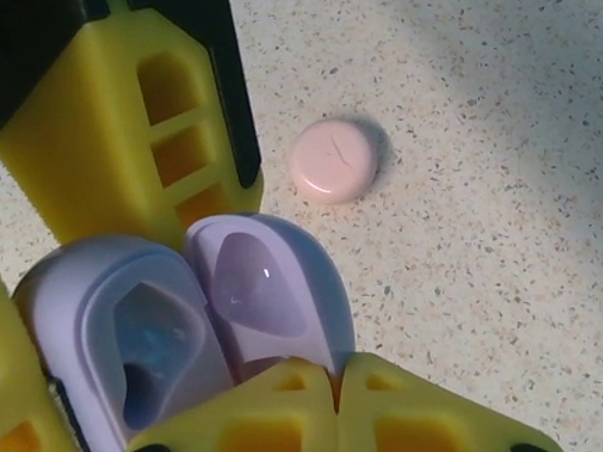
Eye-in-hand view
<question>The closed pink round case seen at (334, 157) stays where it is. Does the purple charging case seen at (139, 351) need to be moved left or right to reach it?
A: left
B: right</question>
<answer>B: right</answer>
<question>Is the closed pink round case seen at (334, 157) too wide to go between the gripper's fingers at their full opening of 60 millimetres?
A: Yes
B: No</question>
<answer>B: No</answer>
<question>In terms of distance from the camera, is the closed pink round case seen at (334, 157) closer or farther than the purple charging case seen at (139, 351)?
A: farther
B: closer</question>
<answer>A: farther</answer>
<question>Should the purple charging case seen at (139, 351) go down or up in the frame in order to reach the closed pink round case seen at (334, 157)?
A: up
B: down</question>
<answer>A: up</answer>
